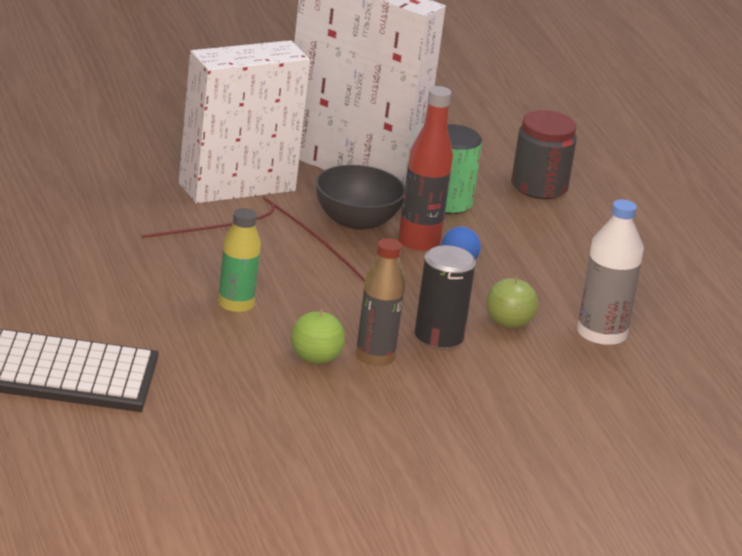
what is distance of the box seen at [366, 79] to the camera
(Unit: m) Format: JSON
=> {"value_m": 3.81}
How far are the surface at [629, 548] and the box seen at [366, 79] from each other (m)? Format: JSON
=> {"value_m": 0.93}
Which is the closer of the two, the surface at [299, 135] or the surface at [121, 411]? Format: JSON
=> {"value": "surface at [121, 411]"}
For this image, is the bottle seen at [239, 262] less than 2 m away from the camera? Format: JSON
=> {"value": false}
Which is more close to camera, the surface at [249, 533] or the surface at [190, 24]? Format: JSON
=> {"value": "surface at [249, 533]"}
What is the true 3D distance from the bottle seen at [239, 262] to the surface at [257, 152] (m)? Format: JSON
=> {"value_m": 0.33}
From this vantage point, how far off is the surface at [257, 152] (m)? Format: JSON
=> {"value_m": 3.78}
